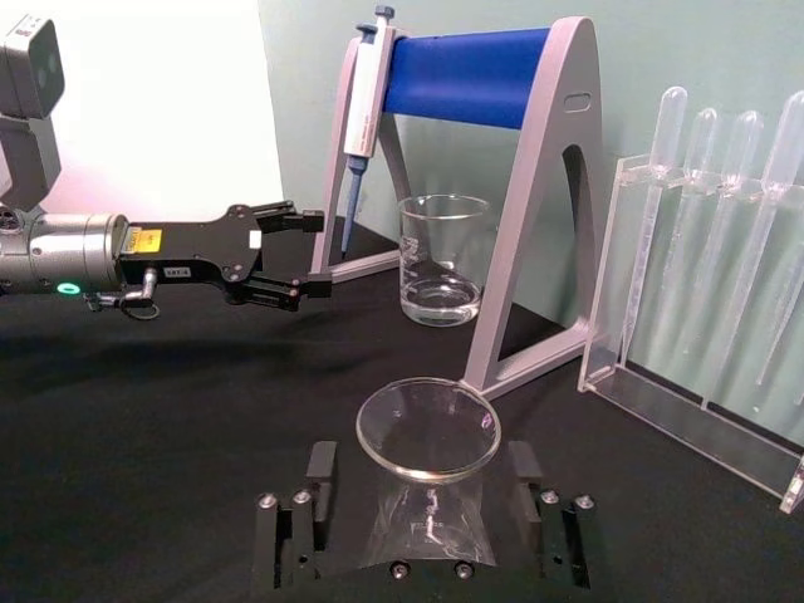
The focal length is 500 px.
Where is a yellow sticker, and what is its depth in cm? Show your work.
Position in the image: (143, 241)
Edge pixels: (126, 240), (160, 240)
Size in pixels = 160 - 126 = 34 px
Physical size: about 2.3 cm
Distance from the camera = focal length * physical size / size in pixels = 500 * 2.3 / 34 = 33.8 cm
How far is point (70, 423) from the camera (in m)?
0.376
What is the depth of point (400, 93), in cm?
46.0
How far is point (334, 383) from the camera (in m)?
0.417
